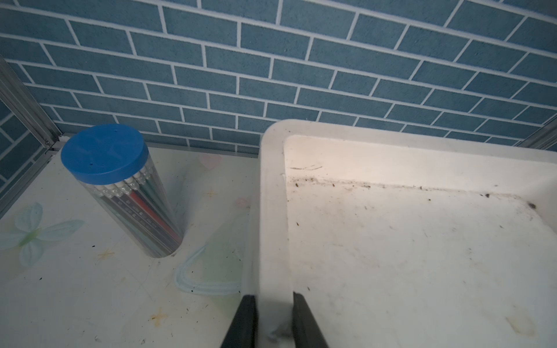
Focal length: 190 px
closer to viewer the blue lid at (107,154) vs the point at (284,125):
the point at (284,125)
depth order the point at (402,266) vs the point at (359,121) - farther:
the point at (359,121)
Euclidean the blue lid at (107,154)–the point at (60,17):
11.9 inches
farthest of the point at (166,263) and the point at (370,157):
the point at (166,263)
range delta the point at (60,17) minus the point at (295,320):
9.3 inches
